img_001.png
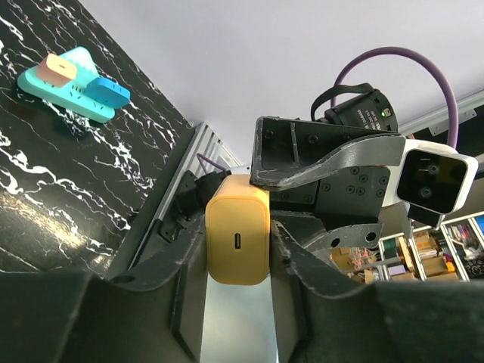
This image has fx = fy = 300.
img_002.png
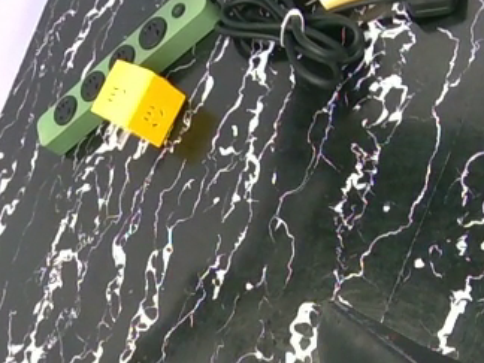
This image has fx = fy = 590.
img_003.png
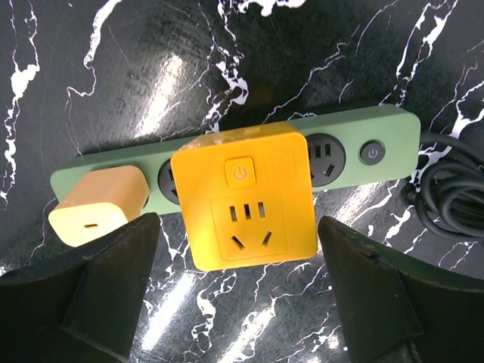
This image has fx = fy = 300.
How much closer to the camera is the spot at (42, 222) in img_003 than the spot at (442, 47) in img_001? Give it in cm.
40.8 centimetres.

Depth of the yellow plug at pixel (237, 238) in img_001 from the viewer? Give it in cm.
12.8 centimetres.

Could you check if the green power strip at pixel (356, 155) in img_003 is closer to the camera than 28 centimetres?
Yes.

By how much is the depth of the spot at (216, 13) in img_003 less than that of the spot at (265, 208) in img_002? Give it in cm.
32.6 centimetres.

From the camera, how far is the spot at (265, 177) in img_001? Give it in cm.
13.9 centimetres.

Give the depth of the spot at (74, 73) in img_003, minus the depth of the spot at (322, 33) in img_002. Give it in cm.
-31.5 centimetres.

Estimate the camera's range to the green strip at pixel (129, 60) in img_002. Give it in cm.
62.4 centimetres.

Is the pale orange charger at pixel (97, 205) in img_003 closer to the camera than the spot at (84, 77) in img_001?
Yes.

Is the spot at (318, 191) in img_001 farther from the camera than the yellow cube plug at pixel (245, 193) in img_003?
Yes.

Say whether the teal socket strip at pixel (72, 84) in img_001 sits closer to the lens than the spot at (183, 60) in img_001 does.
Yes.

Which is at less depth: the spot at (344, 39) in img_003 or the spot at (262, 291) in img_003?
The spot at (344, 39) in img_003.

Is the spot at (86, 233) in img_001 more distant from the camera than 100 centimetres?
No.

